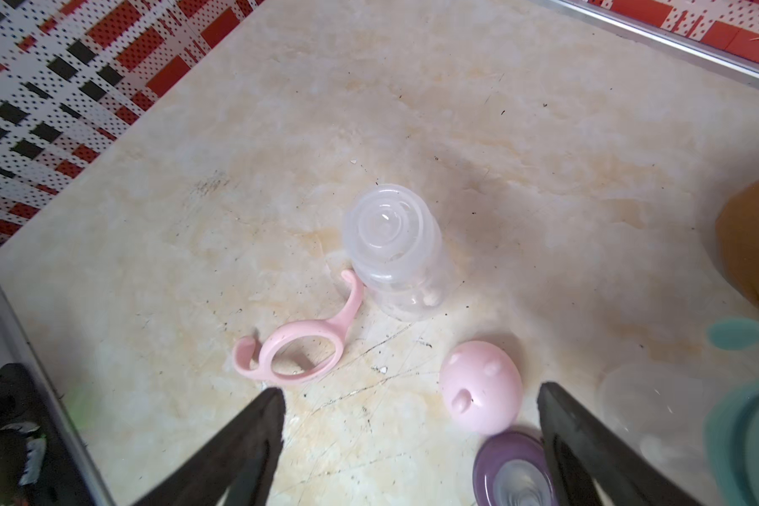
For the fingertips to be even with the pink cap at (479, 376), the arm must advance 0.09 m.
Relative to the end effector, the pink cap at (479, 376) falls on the right.
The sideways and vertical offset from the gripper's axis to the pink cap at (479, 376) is 0.05 m to the right and 0.09 m down.
